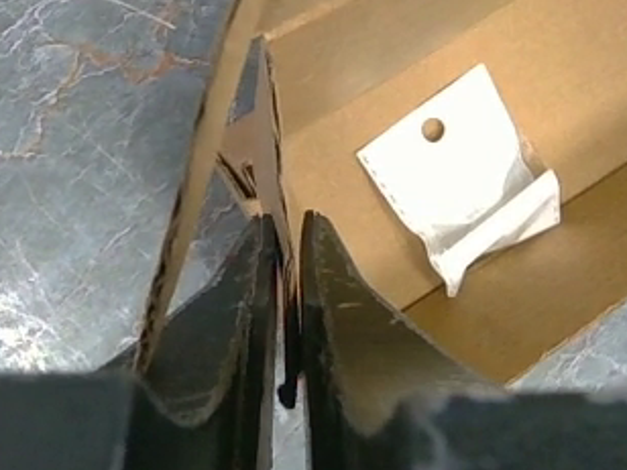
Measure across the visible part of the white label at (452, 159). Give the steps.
Actual size ≈ 5.6 cm
Edge pixels: (417, 108), (510, 244)
Apparent size = √((510 - 417)² + (244 - 108)²) = 165 px
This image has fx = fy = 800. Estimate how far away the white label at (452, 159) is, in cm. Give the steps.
Distance = focal length · actual size / apparent size = 800 · 5.6 / 165 = 27.2 cm
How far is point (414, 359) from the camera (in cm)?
8.3
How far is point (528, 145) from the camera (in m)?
0.267
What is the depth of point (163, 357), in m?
0.084
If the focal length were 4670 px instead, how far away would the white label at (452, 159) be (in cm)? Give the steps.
Distance = focal length · actual size / apparent size = 4670 · 5.6 / 165 = 158.5 cm
